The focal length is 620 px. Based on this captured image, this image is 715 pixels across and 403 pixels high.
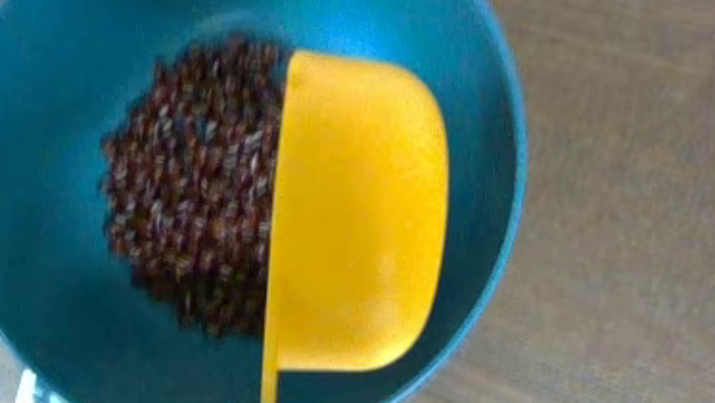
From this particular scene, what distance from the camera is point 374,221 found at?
100 mm

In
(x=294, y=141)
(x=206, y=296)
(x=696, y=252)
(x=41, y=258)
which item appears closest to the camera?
(x=294, y=141)

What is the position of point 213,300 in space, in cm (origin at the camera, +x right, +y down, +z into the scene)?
(-5.4, 3.7, 22.7)

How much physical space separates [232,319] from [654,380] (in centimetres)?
17.0

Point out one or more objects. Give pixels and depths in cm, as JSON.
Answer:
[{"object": "bowl", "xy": [35, 160], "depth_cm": 20.7}, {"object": "yellow scoop", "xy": [355, 217], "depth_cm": 9.9}, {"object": "beans", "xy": [181, 208], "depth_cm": 22.9}]

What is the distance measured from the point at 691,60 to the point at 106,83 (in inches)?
9.32

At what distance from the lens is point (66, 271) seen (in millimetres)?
206

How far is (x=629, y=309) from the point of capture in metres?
0.265

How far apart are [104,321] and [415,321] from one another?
141 mm

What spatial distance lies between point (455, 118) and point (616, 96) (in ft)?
0.349

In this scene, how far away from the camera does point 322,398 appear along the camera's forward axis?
18.0 centimetres

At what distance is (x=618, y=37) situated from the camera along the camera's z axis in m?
0.278

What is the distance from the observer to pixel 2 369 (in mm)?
271

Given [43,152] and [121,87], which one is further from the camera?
[121,87]

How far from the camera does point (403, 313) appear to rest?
102 mm

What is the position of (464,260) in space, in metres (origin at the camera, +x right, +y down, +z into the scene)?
(0.031, 0.017, 0.188)

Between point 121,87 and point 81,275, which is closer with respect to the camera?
point 81,275

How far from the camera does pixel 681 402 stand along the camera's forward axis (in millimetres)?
261
